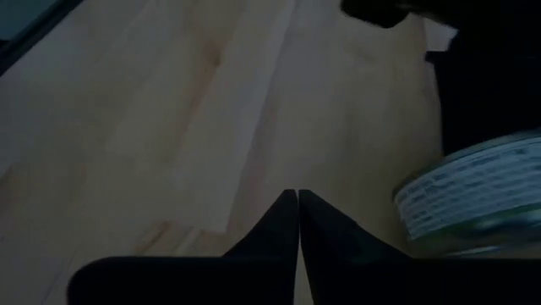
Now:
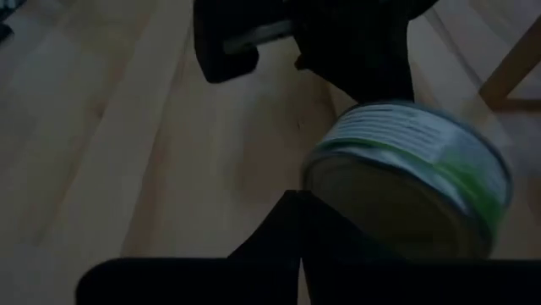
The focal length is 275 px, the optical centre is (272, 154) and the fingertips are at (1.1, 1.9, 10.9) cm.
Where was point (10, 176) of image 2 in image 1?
[142, 103]
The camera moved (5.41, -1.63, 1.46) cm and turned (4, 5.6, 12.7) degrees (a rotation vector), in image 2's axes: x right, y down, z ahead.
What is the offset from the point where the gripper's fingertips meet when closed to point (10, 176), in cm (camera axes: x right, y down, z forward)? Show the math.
Same point in image 1: (142, 103)
Lens distortion: small
Without the rotation = (142, 103) rotated by (-4, -5.6, -12.7) degrees = (102, 154)
Shift in x = 102 − 10 = 92 px
Pixels from centre = 102 − 272 = -170 px
Depth = (focal length × move right − pixels from centre × move ahead) ÷ shift = (275 × 5.41 − (-170) × 1.46) ÷ 92 = (1487.75 − (-248.2)) ÷ 92 = 1735.95 ÷ 92 = 18.9 cm
Right of the camera ≈ -18.3 cm
Down from the camera ≈ 1.5 cm
Offset = (right, down, depth) − fingertips = (-18.3, 1.5, 18.9) − (1.1, 1.9, 10.9) = (-19.4, -0.4, 8.0) cm
Between the fingers? no
